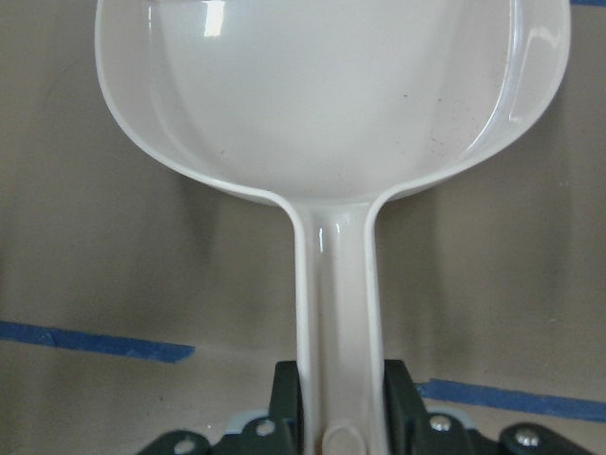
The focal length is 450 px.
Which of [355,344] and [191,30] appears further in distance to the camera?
[191,30]

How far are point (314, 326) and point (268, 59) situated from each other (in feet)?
0.532

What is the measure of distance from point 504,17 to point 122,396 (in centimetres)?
30.5

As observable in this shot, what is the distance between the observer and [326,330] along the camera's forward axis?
0.159 meters

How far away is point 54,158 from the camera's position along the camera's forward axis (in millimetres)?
278

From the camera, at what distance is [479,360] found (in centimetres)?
22.8

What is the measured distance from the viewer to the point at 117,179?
0.264m

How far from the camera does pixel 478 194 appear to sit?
241mm

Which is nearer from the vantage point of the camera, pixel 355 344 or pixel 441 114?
pixel 355 344

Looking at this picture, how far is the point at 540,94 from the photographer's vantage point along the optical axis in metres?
0.198

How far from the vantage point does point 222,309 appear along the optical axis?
24.9 cm

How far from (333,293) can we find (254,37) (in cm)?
16.5

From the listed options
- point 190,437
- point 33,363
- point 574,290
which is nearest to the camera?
point 190,437

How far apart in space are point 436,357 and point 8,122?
0.937ft

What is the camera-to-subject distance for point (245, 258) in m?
0.246

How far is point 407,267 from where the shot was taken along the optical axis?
0.237 meters

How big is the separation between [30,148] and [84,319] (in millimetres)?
112

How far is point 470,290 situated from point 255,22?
0.190m

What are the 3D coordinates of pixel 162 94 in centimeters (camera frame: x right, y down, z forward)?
(-7.5, -7.1, 24.0)

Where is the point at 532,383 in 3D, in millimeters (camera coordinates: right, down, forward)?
(116, 79, 224)

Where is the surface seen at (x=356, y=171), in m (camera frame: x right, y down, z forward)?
(0.028, -0.030, 0.237)

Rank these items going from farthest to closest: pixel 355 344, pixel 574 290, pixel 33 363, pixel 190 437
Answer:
pixel 33 363, pixel 574 290, pixel 355 344, pixel 190 437
